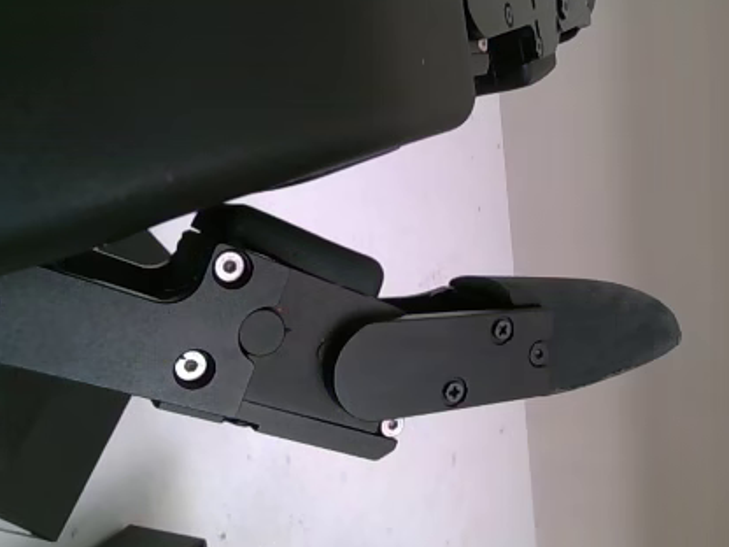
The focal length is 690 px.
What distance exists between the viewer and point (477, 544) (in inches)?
22.63

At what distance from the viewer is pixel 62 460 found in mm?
200

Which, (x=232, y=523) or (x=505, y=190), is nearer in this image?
(x=232, y=523)

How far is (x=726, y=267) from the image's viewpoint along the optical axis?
57.0 cm

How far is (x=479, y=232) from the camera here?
0.58 metres

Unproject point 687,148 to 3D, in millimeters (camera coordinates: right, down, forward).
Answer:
(272, -106, 558)

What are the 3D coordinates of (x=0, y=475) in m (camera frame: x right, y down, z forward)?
(-0.095, 0.053, 0.186)

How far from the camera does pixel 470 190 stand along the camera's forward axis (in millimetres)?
562

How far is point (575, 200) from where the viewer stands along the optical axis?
61.0 centimetres

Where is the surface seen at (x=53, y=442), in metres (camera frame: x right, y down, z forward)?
(-0.087, 0.047, 0.198)

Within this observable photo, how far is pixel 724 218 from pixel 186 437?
18.67 inches

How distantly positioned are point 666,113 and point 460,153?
0.18 m

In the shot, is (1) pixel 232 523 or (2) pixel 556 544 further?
(2) pixel 556 544

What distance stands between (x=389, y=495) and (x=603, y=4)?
425mm

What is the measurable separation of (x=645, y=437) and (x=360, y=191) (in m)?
0.41

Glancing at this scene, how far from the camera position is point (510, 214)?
639 mm

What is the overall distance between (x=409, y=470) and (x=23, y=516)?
0.32 m

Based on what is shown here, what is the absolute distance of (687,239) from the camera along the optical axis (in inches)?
22.74

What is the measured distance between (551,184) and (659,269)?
0.402 feet

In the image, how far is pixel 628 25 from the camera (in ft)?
1.81
